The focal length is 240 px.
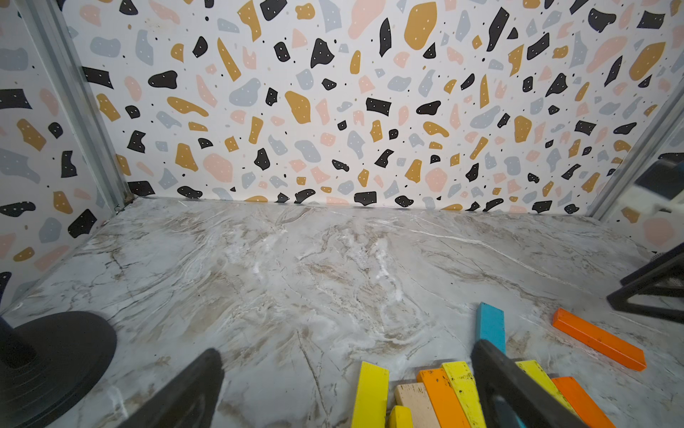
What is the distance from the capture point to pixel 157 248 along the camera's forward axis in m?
0.380

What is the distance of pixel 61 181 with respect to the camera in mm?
396

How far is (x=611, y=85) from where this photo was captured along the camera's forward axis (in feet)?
1.692

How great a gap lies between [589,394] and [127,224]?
2.265ft

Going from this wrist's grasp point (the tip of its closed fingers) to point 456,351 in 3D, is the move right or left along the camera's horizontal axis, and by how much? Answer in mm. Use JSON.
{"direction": "right", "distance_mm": 144}

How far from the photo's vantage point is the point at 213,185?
1.732 ft

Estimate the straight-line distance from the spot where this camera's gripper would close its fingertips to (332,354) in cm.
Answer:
20.1

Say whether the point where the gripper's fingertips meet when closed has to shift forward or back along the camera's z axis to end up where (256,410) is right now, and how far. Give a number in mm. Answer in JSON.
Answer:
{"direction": "forward", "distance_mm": 129}

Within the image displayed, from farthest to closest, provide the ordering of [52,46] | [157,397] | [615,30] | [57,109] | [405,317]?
[615,30], [57,109], [52,46], [405,317], [157,397]

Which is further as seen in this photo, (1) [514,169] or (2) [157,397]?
(1) [514,169]

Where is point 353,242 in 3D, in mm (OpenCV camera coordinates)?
(28, 36, 444)

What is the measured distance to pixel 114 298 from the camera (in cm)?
30.3

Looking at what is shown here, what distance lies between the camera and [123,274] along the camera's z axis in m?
0.334

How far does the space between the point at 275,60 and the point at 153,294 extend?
15.61 inches

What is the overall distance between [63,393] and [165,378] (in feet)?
0.245

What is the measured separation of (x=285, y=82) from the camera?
0.446 meters

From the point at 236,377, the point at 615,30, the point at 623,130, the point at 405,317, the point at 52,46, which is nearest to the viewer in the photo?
the point at 236,377

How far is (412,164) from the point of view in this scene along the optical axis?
0.560 m

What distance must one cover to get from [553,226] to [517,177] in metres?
0.137

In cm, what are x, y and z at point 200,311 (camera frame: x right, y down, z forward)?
(-17.3, 10.5, 30.1)

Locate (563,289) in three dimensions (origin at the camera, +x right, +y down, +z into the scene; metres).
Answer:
(0.381, 0.105, 0.405)

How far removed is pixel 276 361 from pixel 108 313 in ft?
0.697

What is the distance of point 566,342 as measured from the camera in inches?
12.67

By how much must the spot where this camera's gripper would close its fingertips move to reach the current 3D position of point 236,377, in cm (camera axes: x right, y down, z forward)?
(-10.4, 9.8, 15.0)

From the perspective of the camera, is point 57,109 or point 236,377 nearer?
point 236,377

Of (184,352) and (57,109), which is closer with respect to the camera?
(184,352)

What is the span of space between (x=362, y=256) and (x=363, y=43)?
0.357m
